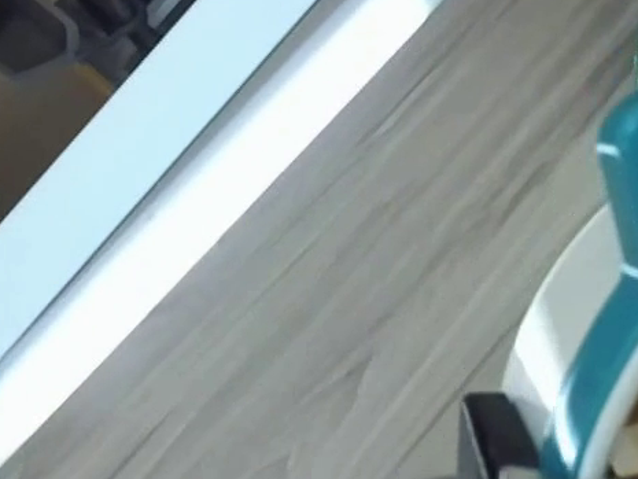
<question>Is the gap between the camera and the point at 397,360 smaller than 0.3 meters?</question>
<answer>no</answer>
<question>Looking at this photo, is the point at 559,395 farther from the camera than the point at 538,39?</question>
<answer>no</answer>
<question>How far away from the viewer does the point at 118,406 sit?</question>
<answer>0.816 meters</answer>
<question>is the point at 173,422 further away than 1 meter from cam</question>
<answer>no</answer>
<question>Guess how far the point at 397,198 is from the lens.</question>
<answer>0.802 meters</answer>
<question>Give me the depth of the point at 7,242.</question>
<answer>0.912 meters</answer>
